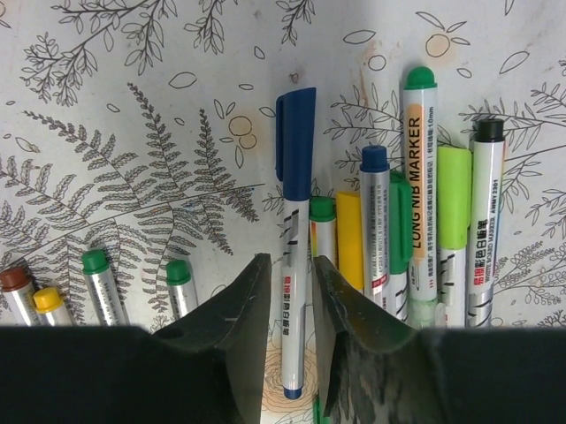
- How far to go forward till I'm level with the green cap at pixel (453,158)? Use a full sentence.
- The green cap at pixel (453,158) lies ahead of the gripper tips, along the gripper axis, by 2.5 cm.
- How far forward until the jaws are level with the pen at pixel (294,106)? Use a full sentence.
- The gripper's remaining advance to be level with the pen at pixel (294,106) is 3.0 cm.
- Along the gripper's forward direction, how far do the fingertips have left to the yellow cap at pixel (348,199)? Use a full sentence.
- The yellow cap at pixel (348,199) lies ahead of the gripper tips, along the gripper axis, by 1.9 cm.
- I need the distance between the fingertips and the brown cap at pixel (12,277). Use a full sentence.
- The separation between the fingertips and the brown cap at pixel (12,277) measures 12.1 cm.
